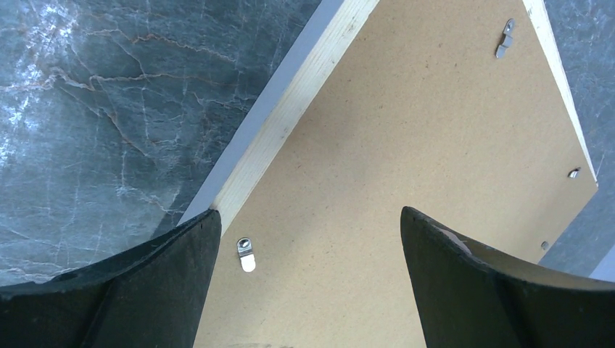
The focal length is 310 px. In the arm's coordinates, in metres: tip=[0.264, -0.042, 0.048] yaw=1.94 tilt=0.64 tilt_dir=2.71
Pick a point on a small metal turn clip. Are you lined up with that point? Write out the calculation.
Small metal turn clip: pixel (246, 254)
Going straight down, the gripper lands at: (282, 186)
Offset right in the image ≈ -0.023 m
Offset up in the image ≈ -0.038 m
Image right, in the arm's axes = (cos(yaw), sin(yaw)) = (cos(1.94), sin(1.94)) = (-0.361, 0.933)
Image up, in the arm's axes = (-sin(yaw), cos(yaw)) = (-0.933, -0.361)
Move = offset right × image right + offset up × image up = -0.023 × (-0.361, 0.933) + (-0.038) × (-0.933, -0.361) = (0.044, -0.008) m
Target = tip + move = (0.264, -0.042) + (0.044, -0.008) = (0.308, -0.050) m
Length of the move = √(0.044² + (-0.008)²) = 0.045 m
Lined up (within 0.02 m)? 0.045 ≥ 0.02, so no
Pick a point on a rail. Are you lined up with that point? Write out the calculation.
Rail: pixel (290, 120)
Going straight down, the gripper lands at: (282, 186)
Offset right in the image ≈ 0.007 m
Offset up in the image ≈ 0.037 m
Image right, in the arm's axes = (cos(yaw), sin(yaw)) = (cos(1.94), sin(1.94)) = (-0.361, 0.933)
Image up, in the arm's axes = (-sin(yaw), cos(yaw)) = (-0.933, -0.361)
Move = offset right × image right + offset up × image up = 0.007 × (-0.361, 0.933) + 0.037 × (-0.933, -0.361) = (-0.037, -0.007) m
Target = tip + move = (0.264, -0.042) + (-0.037, -0.007) = (0.227, -0.049) m
Length of the move = √((-0.037)² + (-0.007)²) = 0.038 m
Lined up (within 0.02 m)? 0.038 ≥ 0.02, so no
